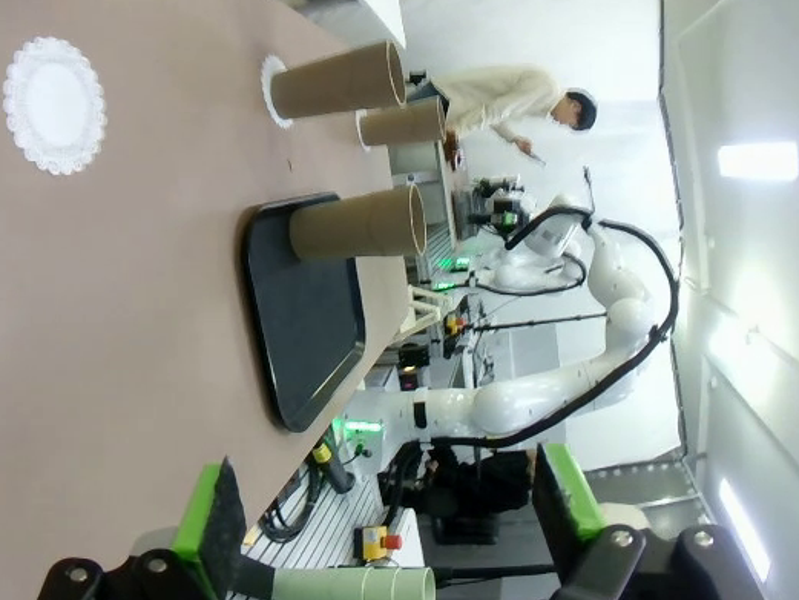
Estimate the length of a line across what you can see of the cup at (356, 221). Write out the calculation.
Physical size: about 6.9 cm
Endpoints: (352, 198), (362, 255)
Apparent size = sqrt((362 - 352)^2 + (255 - 198)^2) = 58 px
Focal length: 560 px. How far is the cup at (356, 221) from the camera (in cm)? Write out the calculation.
Distance from the camera = focal length * physical size / apparent size = 560 * 6.9 / 58 = 66.6 cm
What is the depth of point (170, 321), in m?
0.436
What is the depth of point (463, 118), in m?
2.633
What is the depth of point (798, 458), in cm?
232.0
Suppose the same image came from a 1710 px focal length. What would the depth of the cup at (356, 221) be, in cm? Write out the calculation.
Distance from the camera = focal length * physical size / apparent size = 1710 * 6.9 / 58 = 203.4 cm
